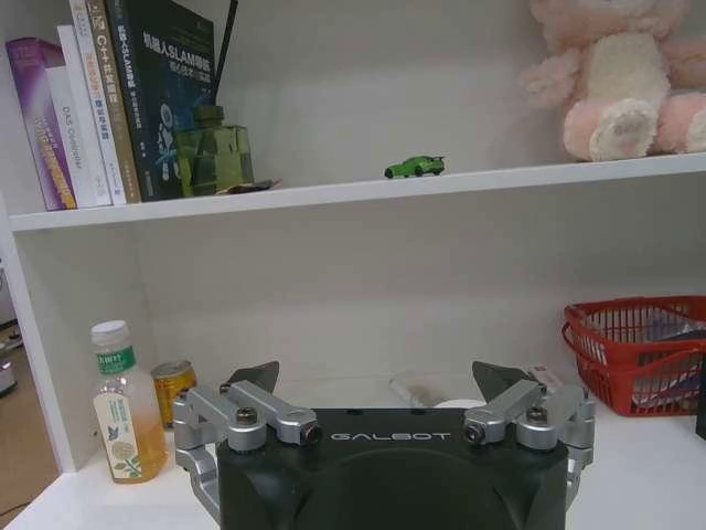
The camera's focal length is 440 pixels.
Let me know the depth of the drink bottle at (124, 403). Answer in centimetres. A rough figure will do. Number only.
53
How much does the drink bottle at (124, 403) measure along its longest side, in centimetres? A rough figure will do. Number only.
21
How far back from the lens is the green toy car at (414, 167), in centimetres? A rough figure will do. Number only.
53
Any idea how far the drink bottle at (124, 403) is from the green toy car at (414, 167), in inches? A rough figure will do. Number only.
18
